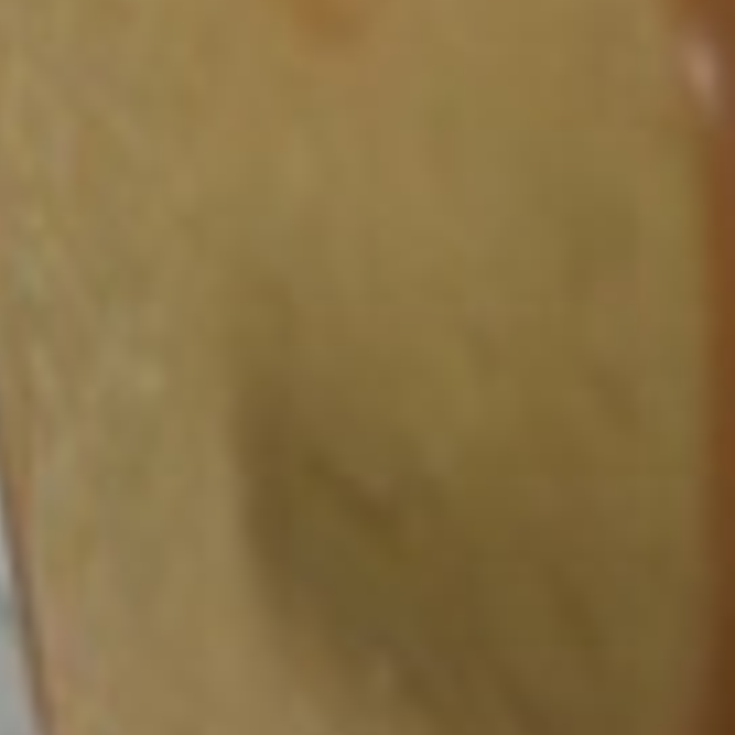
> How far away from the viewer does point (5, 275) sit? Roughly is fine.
Roughly 11 cm
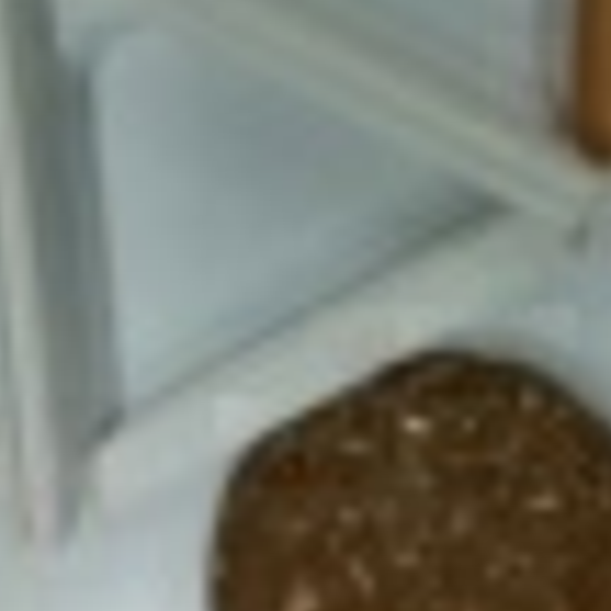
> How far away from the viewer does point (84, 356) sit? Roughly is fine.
Roughly 25 cm
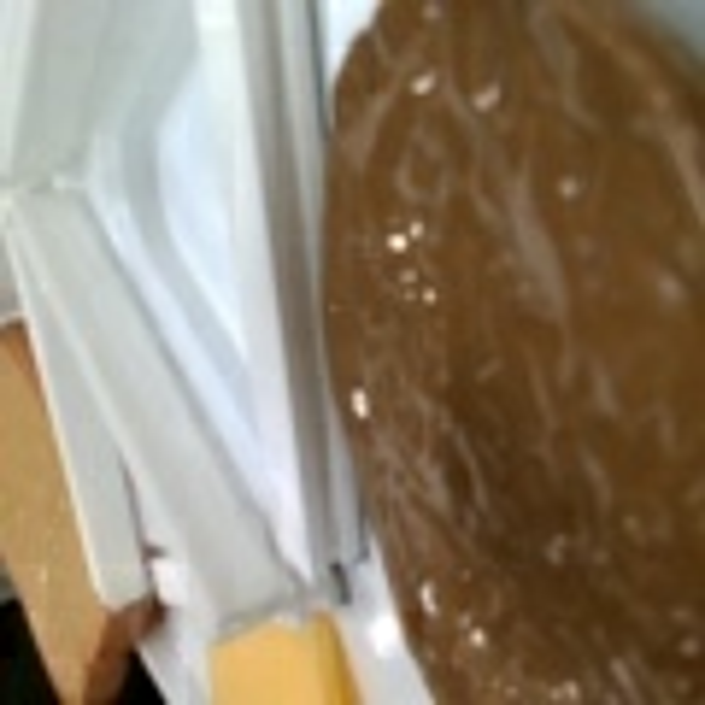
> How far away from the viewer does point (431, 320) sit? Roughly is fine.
Roughly 7 cm
